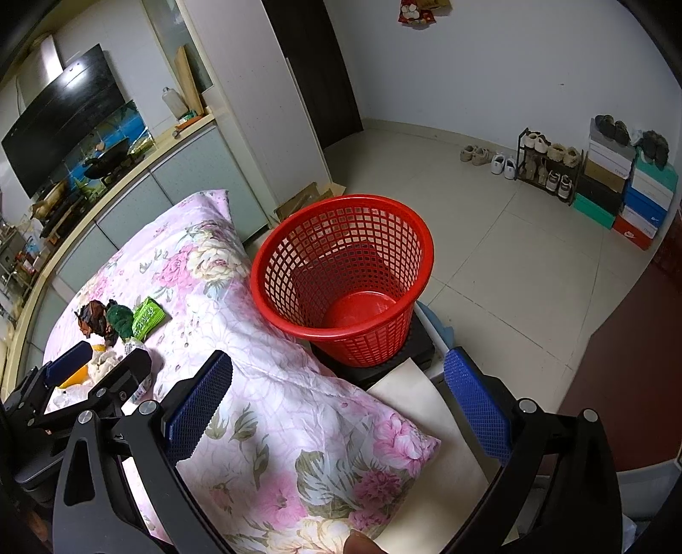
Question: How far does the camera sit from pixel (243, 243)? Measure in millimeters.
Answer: 1470 mm.

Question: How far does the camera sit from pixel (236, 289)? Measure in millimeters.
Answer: 280 mm.

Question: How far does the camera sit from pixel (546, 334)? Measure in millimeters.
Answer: 713 mm.

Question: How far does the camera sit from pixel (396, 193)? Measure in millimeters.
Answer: 1414 mm.

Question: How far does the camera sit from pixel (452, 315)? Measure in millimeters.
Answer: 889 mm.

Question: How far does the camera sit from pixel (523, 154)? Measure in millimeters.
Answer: 1141 mm.

